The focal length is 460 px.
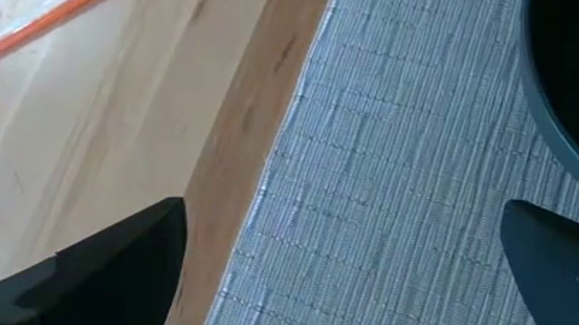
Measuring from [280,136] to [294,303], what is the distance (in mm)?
86

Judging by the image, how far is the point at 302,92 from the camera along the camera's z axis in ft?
0.832

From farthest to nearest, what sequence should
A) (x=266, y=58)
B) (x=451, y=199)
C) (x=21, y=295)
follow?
(x=266, y=58) → (x=451, y=199) → (x=21, y=295)

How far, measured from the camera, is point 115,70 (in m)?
0.290

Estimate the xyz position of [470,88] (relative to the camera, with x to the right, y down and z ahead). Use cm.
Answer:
(9.3, -3.8, 23.0)

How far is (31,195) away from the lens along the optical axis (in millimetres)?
286

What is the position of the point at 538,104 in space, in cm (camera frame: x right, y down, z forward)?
(8.7, -2.0, 15.4)

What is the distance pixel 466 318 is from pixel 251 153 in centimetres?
13.5

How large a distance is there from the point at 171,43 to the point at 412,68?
147mm

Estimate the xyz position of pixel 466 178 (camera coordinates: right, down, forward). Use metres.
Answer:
(0.087, 0.008, 0.222)

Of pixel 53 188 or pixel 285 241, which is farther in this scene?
pixel 53 188

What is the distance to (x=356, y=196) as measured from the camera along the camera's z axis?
9.21 inches

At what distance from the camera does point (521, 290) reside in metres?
0.099

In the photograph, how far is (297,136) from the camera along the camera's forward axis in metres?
0.249

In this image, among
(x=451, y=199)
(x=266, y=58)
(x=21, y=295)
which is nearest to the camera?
(x=21, y=295)

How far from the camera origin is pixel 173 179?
26.3 cm

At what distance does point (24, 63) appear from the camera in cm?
31.0

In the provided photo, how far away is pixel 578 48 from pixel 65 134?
284 mm

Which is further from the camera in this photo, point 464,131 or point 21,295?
point 464,131

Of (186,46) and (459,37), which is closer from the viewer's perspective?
(459,37)

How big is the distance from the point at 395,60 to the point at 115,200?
0.177 meters

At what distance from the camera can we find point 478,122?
0.226 m
